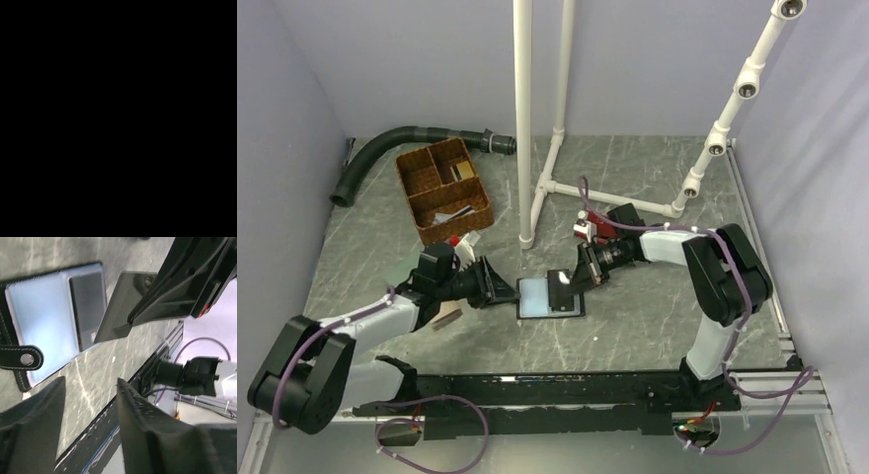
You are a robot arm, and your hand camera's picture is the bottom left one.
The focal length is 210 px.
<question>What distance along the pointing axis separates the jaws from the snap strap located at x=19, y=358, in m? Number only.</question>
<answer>0.022</answer>
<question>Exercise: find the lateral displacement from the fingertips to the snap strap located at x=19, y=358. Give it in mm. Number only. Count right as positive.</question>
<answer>-57</answer>
